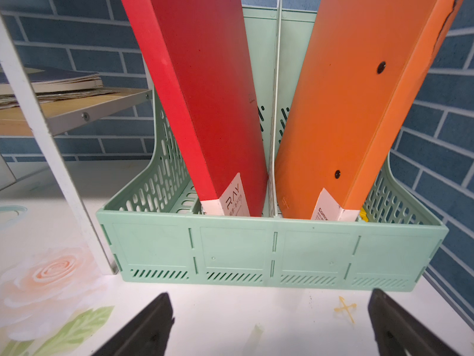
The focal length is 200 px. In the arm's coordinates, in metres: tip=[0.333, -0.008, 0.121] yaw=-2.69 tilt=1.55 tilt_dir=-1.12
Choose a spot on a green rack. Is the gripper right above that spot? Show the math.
Green rack: at (170, 244)
Where the gripper would land: below the picture
Offset right in the picture ≈ -0.092 m
Offset up in the picture ≈ 0.089 m
Picture right, in the arm's axes = (cos(yaw), sin(yaw)) = (cos(-2.69), sin(-2.69)) = (-0.900, -0.436)
Picture up, in the arm's axes = (-sin(yaw), cos(yaw)) = (0.436, -0.900)
Move = offset right × picture right + offset up × picture up = -0.092 × (-0.900, -0.436) + 0.089 × (0.436, -0.900) = (0.122, -0.040) m
New position = tip + move = (0.333, -0.008) + (0.122, -0.040) = (0.455, -0.048) m
Length of the move = √(0.122² + (-0.040)²) = 0.128 m
Lined up (within 0.02 m)? 0.128 ≥ 0.02, so no
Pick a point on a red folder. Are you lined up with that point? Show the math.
Red folder: at (190, 33)
Where the gripper would land: below the picture
Offset right in the picture ≈ -0.070 m
Offset up in the picture ≈ 0.142 m
Picture right, in the arm's axes = (cos(yaw), sin(yaw)) = (cos(-2.69), sin(-2.69)) = (-0.900, -0.436)
Picture up, in the arm's axes = (-sin(yaw), cos(yaw)) = (0.436, -0.900)
Move = offset right × picture right + offset up × picture up = -0.070 × (-0.900, -0.436) + 0.142 × (0.436, -0.900) = (0.125, -0.097) m
New position = tip + move = (0.333, -0.008) + (0.125, -0.097) = (0.458, -0.105) m
Length of the move = √(0.125² + (-0.097)²) = 0.158 m
Lined up (within 0.02 m)? 0.158 ≥ 0.02, so no
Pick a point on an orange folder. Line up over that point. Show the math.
Orange folder: at (375, 41)
Where the gripper would land: below the picture
Offset right in the picture ≈ 0.088 m
Offset up in the picture ≈ 0.145 m
Picture right, in the arm's axes = (cos(yaw), sin(yaw)) = (cos(-2.69), sin(-2.69)) = (-0.900, -0.436)
Picture up, in the arm's axes = (-sin(yaw), cos(yaw)) = (0.436, -0.900)
Move = offset right × picture right + offset up × picture up = 0.088 × (-0.900, -0.436) + 0.145 × (0.436, -0.900) = (-0.016, -0.169) m
New position = tip + move = (0.333, -0.008) + (-0.016, -0.169) = (0.317, -0.177) m
Length of the move = √((-0.016)² + (-0.169)²) = 0.170 m
Lined up already (within 0.02 m)? 0.170 ≥ 0.02, so no
